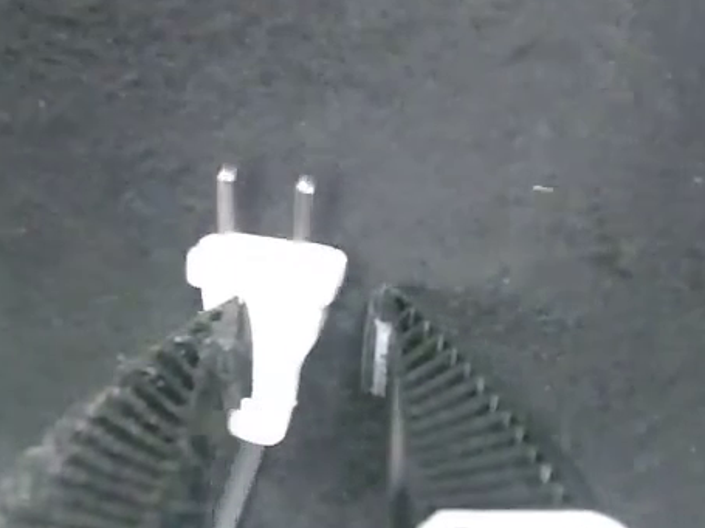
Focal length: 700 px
<question>The spot at pixel 575,96 to the white two-prong plug at 267,291, how far?
a) 6.0cm
b) 25.5cm
c) 12.3cm
d) 52.7cm</question>
<answer>a</answer>
<question>Work out how far the spot at pixel 391,70 is from the camera's viewpoint.
a) 11.2cm
b) 6.0cm</question>
<answer>a</answer>
<question>Could you estimate how far the white two-prong plug at 267,291 is from the camera?
a) 7.3cm
b) 11.3cm
c) 3.0cm
d) 4.6cm</question>
<answer>b</answer>
<question>How far does the spot at pixel 352,469 sit from the spot at pixel 408,366?
a) 6.7cm
b) 4.1cm</question>
<answer>b</answer>
<question>What is the Euclidean distance between the spot at pixel 28,341 and the spot at pixel 391,70?
a) 2.0cm
b) 4.0cm
c) 15.4cm
d) 7.8cm</question>
<answer>d</answer>
<question>What's the distance from my viewpoint to the spot at pixel 408,366?
a) 34.7cm
b) 19.2cm
c) 5.9cm
d) 10.6cm</question>
<answer>d</answer>
